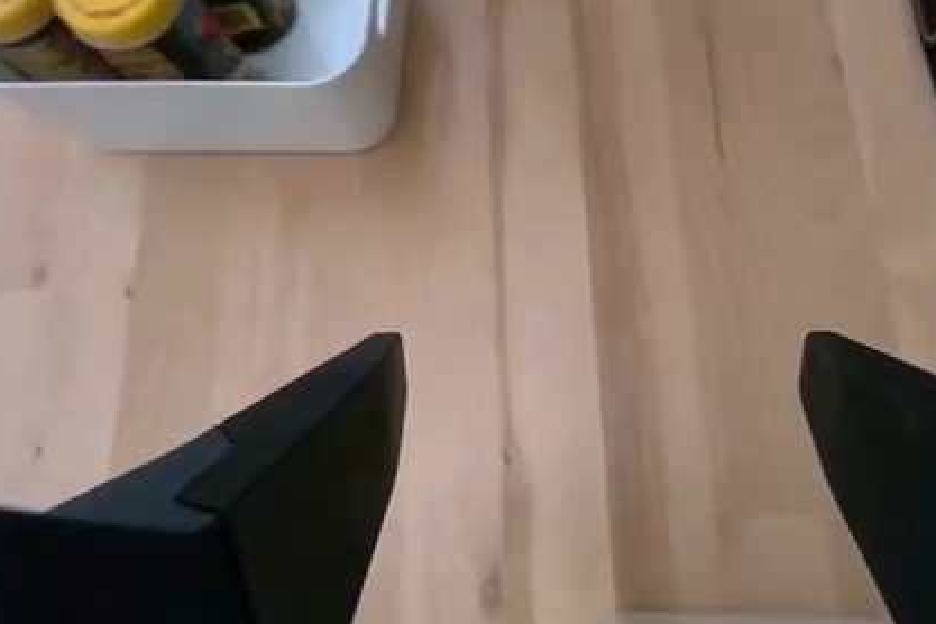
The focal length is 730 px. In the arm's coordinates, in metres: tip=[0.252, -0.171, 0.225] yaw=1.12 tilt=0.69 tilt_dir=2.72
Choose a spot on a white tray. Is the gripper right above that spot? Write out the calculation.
White tray: pixel (317, 108)
Going straight down, the gripper lands at: (568, 464)
Error right in the picture: about -0.113 m
Error up in the picture: about 0.152 m
Picture right, in the arm's axes = (cos(yaw), sin(yaw)) = (cos(1.12), sin(1.12)) = (0.436, 0.900)
Picture up, in the arm's axes = (-sin(yaw), cos(yaw)) = (-0.900, 0.436)
Move = error right * picture right + error up * picture up = -0.113 * (0.436, 0.900) + 0.152 * (-0.900, 0.436) = (-0.186, -0.035) m
Goal = tip + move = (0.252, -0.171) + (-0.186, -0.035) = (0.066, -0.206) m
Distance to move = sqrt((-0.186)^2 + (-0.035)^2) = 0.189 m
Lined up (within 0.02 m)? 0.189 >= 0.02, so no
